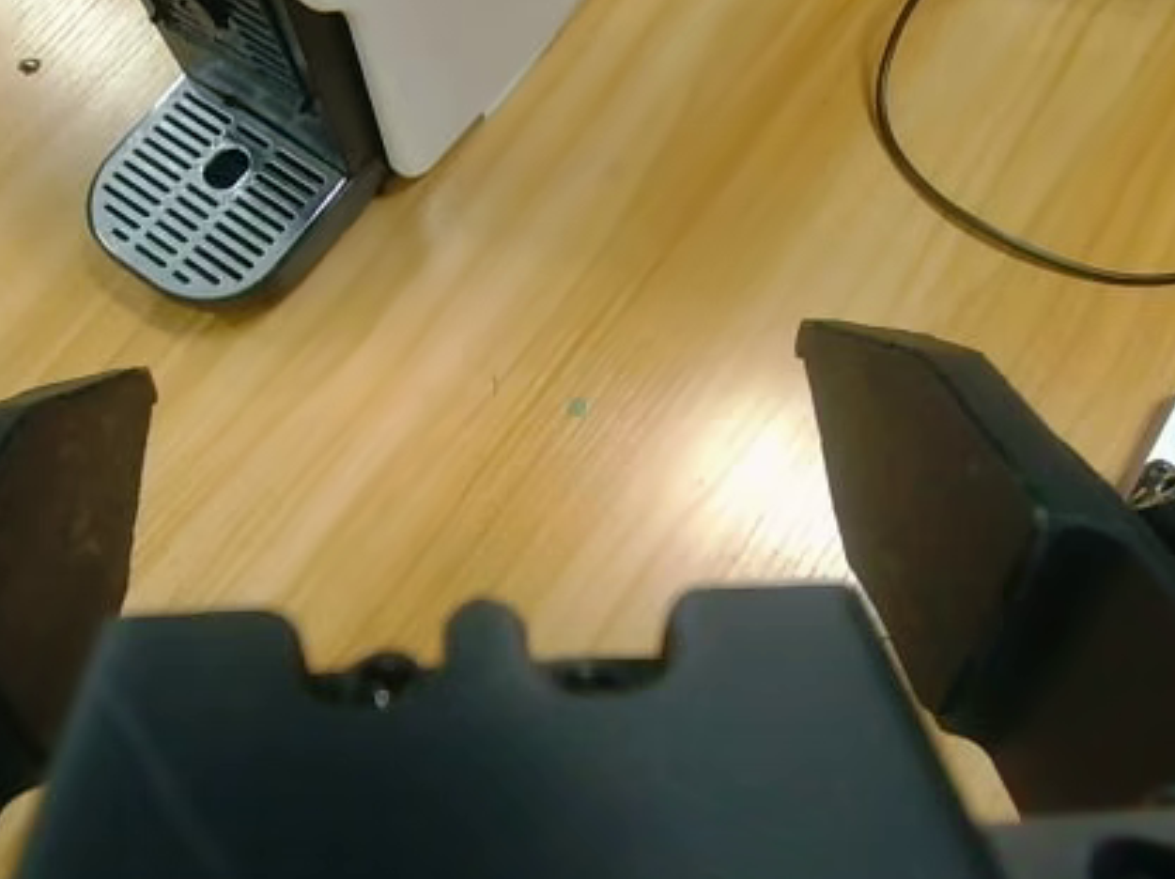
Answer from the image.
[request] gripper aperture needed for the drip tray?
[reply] about 85mm
